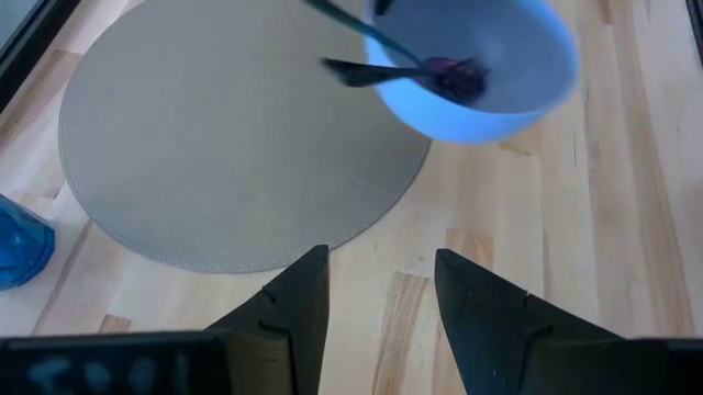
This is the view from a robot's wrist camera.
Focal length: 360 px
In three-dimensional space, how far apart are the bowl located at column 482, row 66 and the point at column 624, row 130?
19.4 cm
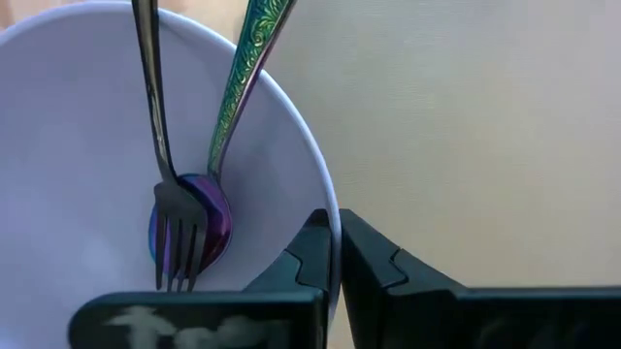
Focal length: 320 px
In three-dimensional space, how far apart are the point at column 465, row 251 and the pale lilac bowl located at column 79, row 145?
23.0 cm
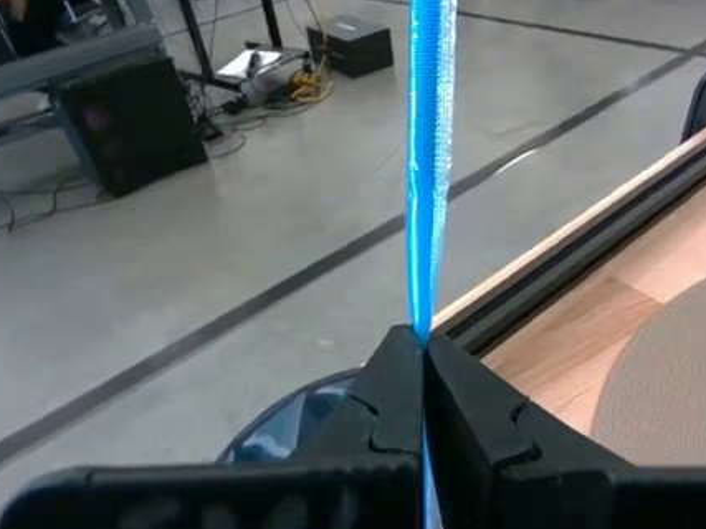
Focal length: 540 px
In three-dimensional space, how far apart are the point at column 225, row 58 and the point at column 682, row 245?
340.1 cm
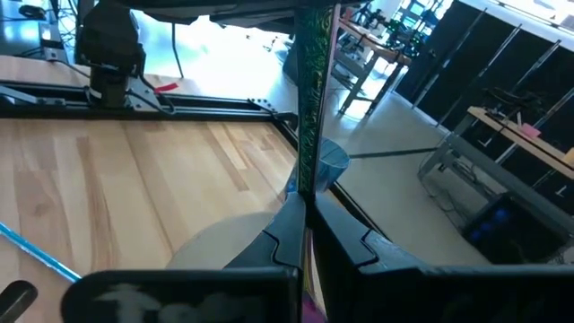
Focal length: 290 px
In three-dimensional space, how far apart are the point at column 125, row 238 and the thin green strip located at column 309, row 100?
34.8 cm
